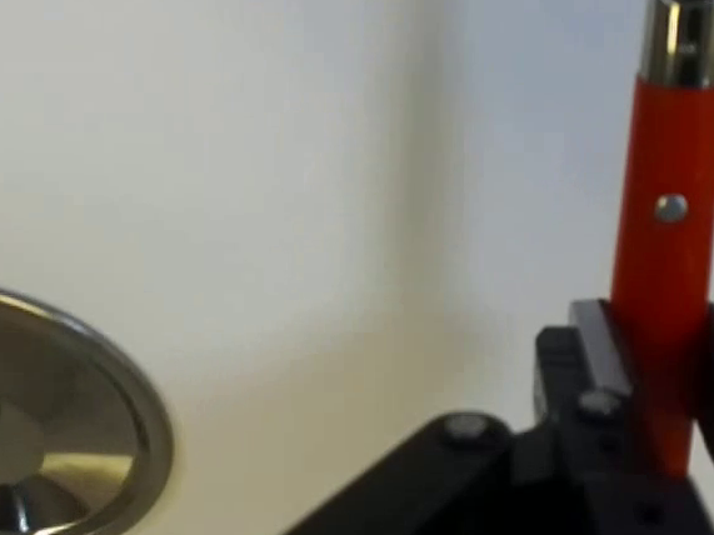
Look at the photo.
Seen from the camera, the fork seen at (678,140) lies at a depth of 140 millimeters.
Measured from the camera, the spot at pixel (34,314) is 249 millimeters away.
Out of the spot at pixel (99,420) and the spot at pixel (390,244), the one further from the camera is the spot at pixel (99,420).
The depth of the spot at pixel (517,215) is 221 millimeters.
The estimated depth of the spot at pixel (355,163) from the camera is 217 millimeters.
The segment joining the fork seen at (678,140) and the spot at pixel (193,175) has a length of 121 millimeters.
